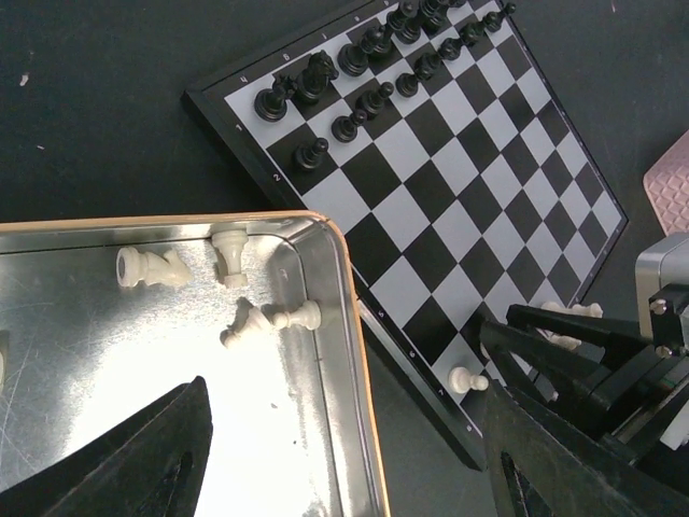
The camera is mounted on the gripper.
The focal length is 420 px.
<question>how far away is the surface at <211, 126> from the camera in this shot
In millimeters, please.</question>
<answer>Its depth is about 215 mm.</answer>
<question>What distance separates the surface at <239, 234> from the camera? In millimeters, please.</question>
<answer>The camera is 204 mm from the surface at <239, 234>.</answer>
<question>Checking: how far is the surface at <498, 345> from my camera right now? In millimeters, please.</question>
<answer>Roughly 250 mm.</answer>
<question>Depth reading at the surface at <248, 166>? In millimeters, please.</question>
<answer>Roughly 219 mm from the viewpoint.</answer>
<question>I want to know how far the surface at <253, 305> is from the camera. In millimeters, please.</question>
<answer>220 mm or so.</answer>
